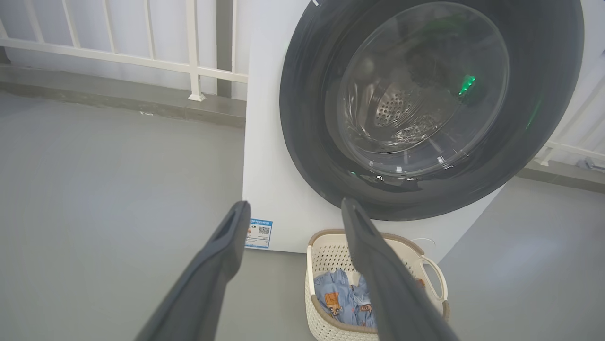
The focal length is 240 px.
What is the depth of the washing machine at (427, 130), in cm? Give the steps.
Actual size ≈ 50.7 cm
Opposite edges: (246, 130), (552, 130)
Apparent size = 552 - 246 = 306 px
Distance from the camera = focal length · actual size / apparent size = 240 · 50.7 / 306 = 39.8 cm
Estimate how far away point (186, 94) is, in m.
1.137
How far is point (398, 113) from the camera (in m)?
0.446
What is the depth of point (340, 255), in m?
0.563
